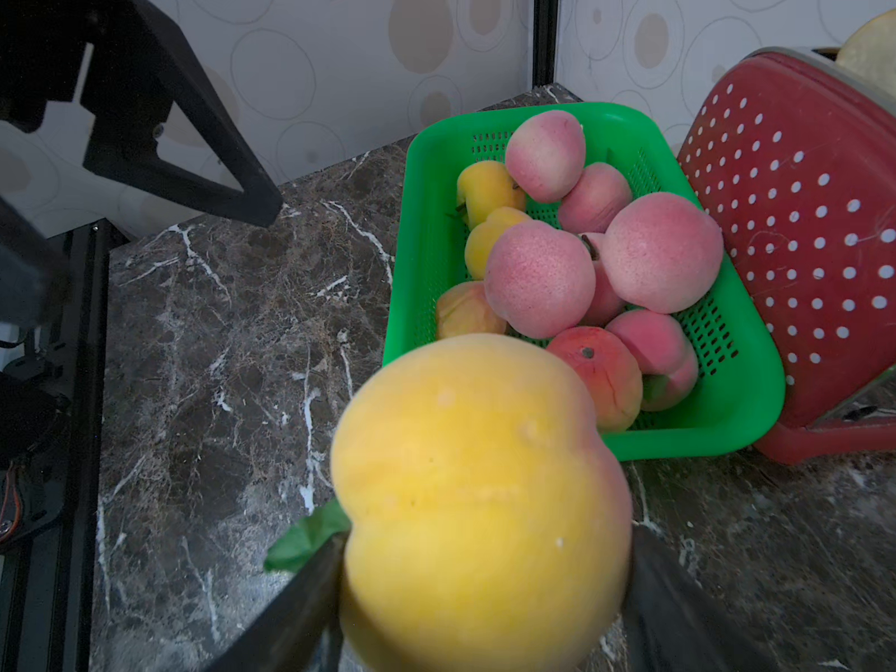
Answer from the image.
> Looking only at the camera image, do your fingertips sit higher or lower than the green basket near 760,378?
lower
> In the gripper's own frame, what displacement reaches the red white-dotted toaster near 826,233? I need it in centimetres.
right: 19.7 centimetres, up: 3.8 centimetres and forward: 16.2 centimetres
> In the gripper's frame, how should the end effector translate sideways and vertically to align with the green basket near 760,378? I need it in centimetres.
right: 17.3 centimetres and down: 4.4 centimetres
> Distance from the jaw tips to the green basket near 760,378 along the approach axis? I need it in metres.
0.143 metres
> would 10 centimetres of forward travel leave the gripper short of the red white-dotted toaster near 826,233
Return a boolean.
true
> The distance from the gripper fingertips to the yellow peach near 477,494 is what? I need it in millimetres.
30 millimetres
